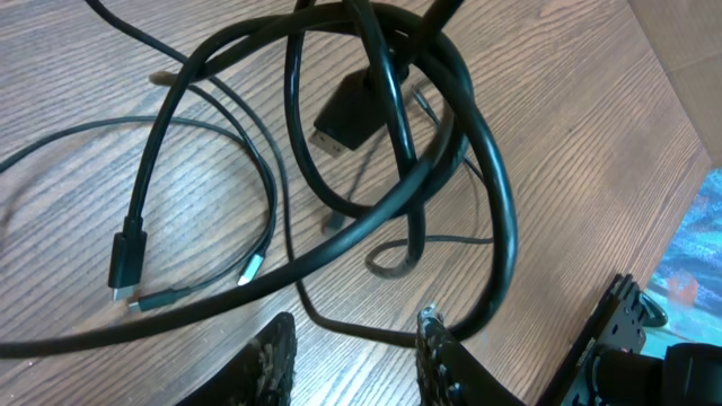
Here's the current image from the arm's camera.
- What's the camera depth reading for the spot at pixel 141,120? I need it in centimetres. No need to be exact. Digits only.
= 29
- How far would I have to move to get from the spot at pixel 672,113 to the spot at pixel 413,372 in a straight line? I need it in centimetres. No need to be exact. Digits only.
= 69
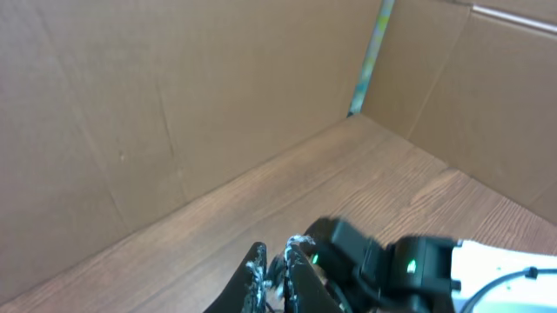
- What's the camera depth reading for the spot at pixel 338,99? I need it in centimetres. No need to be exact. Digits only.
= 98
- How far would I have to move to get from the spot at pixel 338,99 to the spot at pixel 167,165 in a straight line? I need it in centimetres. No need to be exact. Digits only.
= 61
